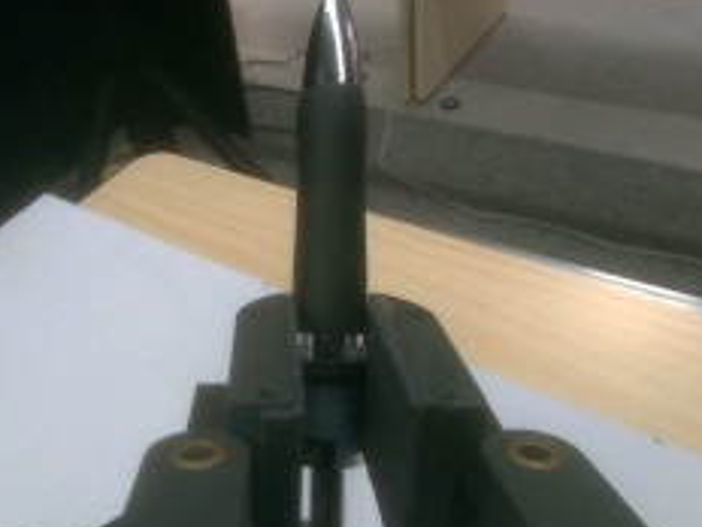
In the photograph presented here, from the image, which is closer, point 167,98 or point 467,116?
point 167,98

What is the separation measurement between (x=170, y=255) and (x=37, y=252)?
0.300ft

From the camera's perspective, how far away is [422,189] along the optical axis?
1647 millimetres

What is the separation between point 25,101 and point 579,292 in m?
1.043

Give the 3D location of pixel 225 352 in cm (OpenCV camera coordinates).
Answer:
(-6.5, 4.6, 33.0)

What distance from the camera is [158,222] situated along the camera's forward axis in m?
0.443

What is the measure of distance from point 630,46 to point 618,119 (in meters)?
0.368

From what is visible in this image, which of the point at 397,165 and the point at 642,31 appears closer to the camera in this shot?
the point at 397,165

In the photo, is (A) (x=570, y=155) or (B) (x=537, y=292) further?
(A) (x=570, y=155)

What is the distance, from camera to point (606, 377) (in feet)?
1.082

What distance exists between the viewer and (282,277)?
1.301ft

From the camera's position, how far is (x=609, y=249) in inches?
56.69

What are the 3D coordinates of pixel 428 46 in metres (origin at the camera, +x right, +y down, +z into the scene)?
(0.189, -0.548, 1.741)

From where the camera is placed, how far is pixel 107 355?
0.333 meters

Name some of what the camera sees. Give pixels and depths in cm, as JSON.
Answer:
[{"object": "black pen", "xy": [328, 168], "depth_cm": 8.6}]

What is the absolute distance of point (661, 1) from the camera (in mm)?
2096

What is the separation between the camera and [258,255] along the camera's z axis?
1.352 feet

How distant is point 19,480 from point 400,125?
1.554 metres
